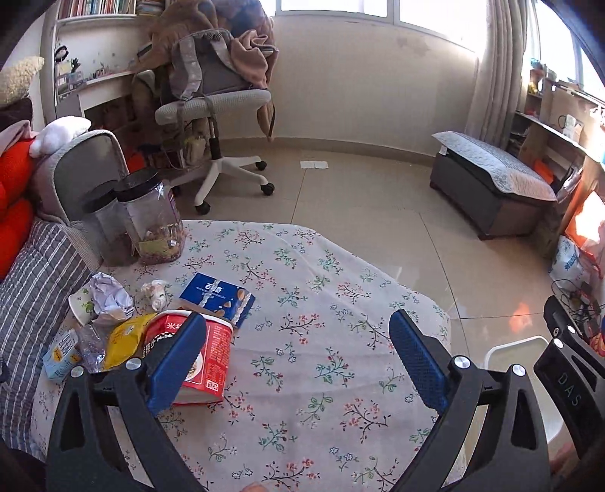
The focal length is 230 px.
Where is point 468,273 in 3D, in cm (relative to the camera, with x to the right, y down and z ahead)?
(64.3, 8.7, 70.8)

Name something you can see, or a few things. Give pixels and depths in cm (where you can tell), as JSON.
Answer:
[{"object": "flowered cloth", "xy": [321, 341], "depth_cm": 28.3}, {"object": "pale blue packet", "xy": [61, 352]}, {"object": "striped cushion", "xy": [34, 280]}, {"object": "red paper cup", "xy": [212, 360], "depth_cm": 20.5}, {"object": "flat blue carton", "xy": [217, 297], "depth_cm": 31.0}, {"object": "small white dish", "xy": [78, 305]}]

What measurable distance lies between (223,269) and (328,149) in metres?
1.465

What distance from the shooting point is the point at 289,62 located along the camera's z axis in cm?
118.7

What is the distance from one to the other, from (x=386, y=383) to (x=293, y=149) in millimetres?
1650

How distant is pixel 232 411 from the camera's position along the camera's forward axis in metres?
0.212

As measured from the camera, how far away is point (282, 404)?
22.1cm

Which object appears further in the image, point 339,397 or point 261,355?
point 261,355

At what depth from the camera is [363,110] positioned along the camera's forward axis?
4.455ft

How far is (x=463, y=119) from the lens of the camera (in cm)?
118.8

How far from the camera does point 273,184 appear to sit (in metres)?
1.168

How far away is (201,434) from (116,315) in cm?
20.1

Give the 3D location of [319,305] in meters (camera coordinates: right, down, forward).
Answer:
(0.031, 0.079, 0.332)

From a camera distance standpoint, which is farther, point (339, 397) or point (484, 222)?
point (484, 222)

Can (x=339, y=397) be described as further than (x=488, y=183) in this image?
No

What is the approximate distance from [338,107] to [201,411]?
170.0 centimetres

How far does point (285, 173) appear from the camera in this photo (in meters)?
1.269

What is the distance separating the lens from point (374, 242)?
83.7 cm
